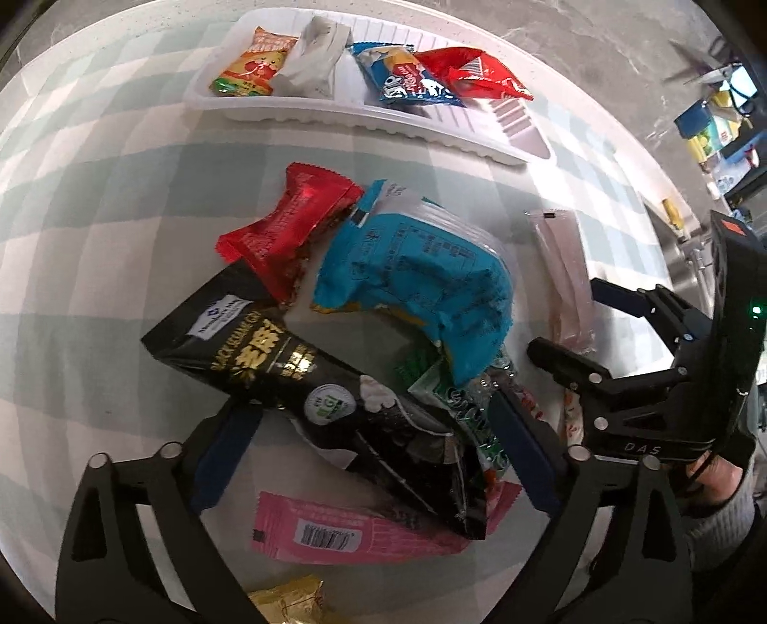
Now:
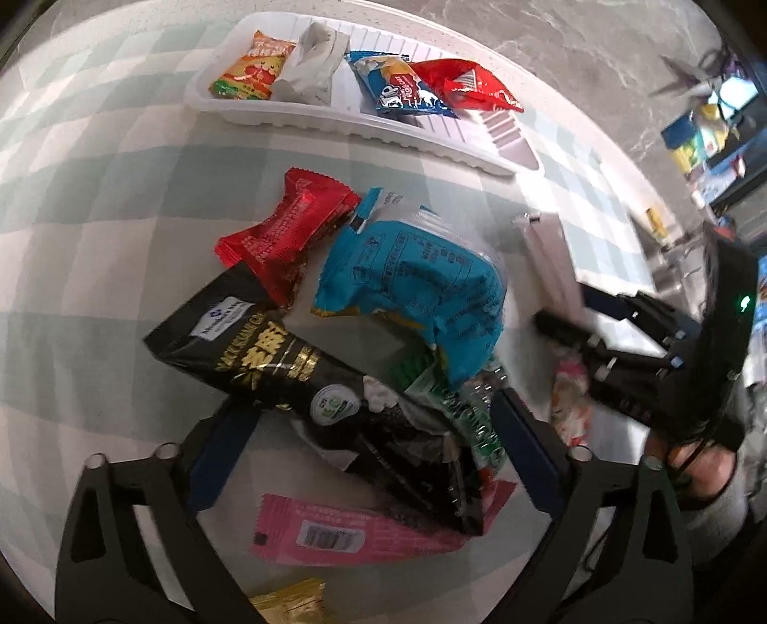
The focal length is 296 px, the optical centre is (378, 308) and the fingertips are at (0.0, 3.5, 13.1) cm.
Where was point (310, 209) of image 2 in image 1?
[311, 203]
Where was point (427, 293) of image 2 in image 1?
[430, 288]
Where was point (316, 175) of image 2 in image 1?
[317, 169]
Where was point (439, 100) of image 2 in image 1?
[445, 89]
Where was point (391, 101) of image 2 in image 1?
[395, 91]
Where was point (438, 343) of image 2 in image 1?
[443, 340]
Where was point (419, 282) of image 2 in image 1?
[420, 277]
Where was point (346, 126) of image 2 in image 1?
[349, 118]
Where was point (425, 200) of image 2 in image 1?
[431, 192]
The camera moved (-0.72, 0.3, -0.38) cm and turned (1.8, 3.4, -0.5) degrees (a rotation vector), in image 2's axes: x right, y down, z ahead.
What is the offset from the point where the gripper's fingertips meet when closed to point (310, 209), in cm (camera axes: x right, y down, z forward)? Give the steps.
Match in image 1: (311, 203)
Lens distortion: small
With the camera's turn undone = (311, 203) rotated by (-1.8, -3.4, 0.5) degrees = (294, 211)
Parallax in x = 294 − 310 = -16 px
Pixels from centre = 294 − 378 = -84 px
Depth = (focal length × move right − pixels from centre × move ahead) / parallax = (296 × (-0.72) − (-84) × (-0.38)) / (-16) = (-213.12 − 31.92) / (-16) = -245.04 / (-16) = 15.3 cm
Right of the camera ≈ -3.7 cm
Down from the camera ≈ -5.4 cm
Offset = (right, down, depth) − fingertips = (-3.7, -5.4, 15.3) − (0.0, 3.5, 13.1) = (-3.7, -8.9, 2.2) cm
Between the fingers? no
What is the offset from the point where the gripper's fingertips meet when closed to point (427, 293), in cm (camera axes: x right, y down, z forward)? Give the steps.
Match in image 1: (430, 288)
Lens distortion: small
With the camera's turn undone = (430, 288) rotated by (-1.8, -3.4, 0.5) degrees = (412, 298)
Parallax in x = 412 − 427 = -15 px
Pixels from centre = 412 − 378 = 34 px
Depth = (focal length × move right − pixels from centre × move ahead) / parallax = (296 × (-0.72) − 34 × (-0.38)) / (-15) = (-213.12 − (-12.92)) / (-15) = -200.2 / (-15) = 13.3 cm
Right of the camera = (x − centre x) × depth / focal length = (427 − 378) × 13.3 / 296 = 2.2 cm
Down from the camera = (y − centre y) × depth / focal length = (293 − 308) × 13.3 / 296 = -0.7 cm
Offset = (right, down, depth) − fingertips = (2.2, -0.7, 13.3) − (0.0, 3.5, 13.1) = (2.2, -4.2, 0.2) cm
Between the fingers? no
